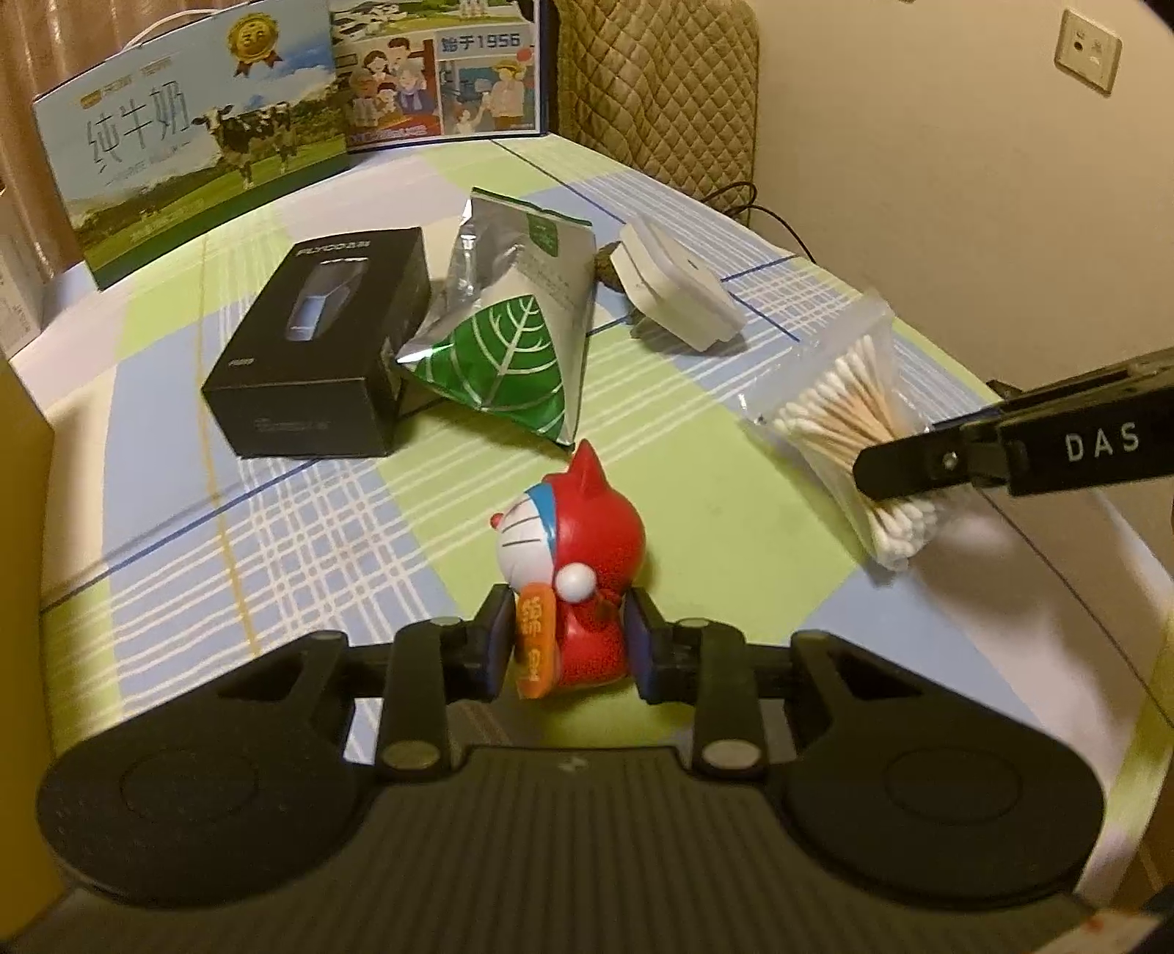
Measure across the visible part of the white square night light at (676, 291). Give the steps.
Actual span ≈ 7.4 cm
Endpoints: (619, 239), (730, 341)
Span in the image = √((730 - 619)² + (341 - 239)²) = 151 px
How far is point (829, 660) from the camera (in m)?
0.081
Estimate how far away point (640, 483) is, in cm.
21.9
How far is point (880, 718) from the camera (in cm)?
6.2
